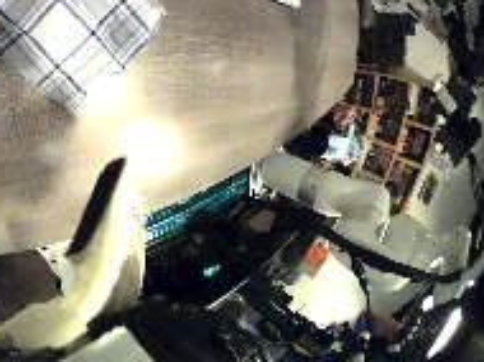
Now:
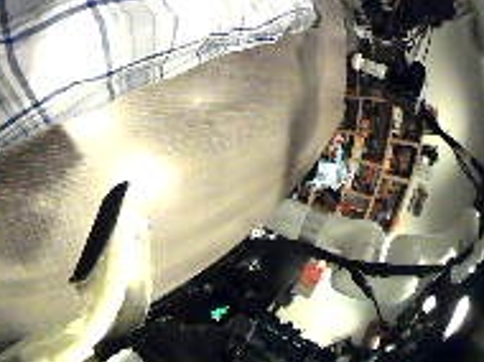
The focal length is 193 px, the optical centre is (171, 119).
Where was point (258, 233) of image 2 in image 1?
[257, 189]
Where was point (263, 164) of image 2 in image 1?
[248, 94]
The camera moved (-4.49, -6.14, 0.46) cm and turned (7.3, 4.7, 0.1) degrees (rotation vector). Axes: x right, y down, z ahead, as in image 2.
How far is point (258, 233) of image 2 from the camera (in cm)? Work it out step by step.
In image 1: (257, 189)
Lens distortion: too large to triangulate
Depth by eye ≈ 44.8 cm
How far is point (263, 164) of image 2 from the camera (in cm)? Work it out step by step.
In image 1: (248, 94)
Lens distortion: too large to triangulate
Depth by eye ≈ 23.7 cm
